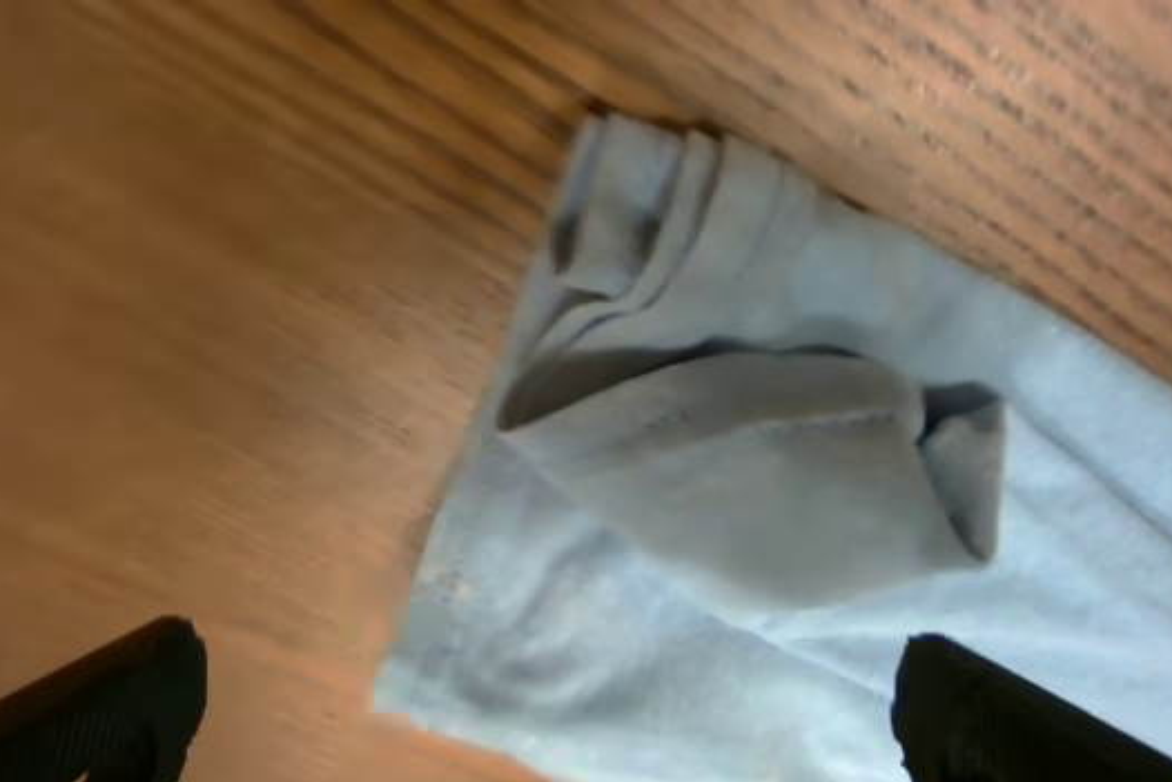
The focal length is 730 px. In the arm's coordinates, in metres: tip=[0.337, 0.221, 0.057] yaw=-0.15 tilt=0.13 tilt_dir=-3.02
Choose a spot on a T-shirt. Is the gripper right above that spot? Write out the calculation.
T-shirt: pixel (776, 513)
Where the gripper would land: (586, 440)
Error right in the picture ≈ 0.037 m
Error up in the picture ≈ -0.010 m
Picture right, in the arm's axes = (cos(yaw), sin(yaw)) = (cos(-0.15), sin(-0.15)) = (0.989, -0.149)
Picture up, in the arm's axes = (-sin(yaw), cos(yaw)) = (0.149, 0.989)
Move = error right · picture right + error up · picture up = 0.037 · (0.989, -0.149) + (-0.010) · (0.149, 0.989) = (0.035, -0.015) m
Target = tip + move = (0.337, 0.221) + (0.035, -0.015) = (0.372, 0.206) m
Distance to move = √(0.035² + (-0.015)²) = 0.038 m
Lined up (within 0.02 m)? 0.038 ≥ 0.02, so no
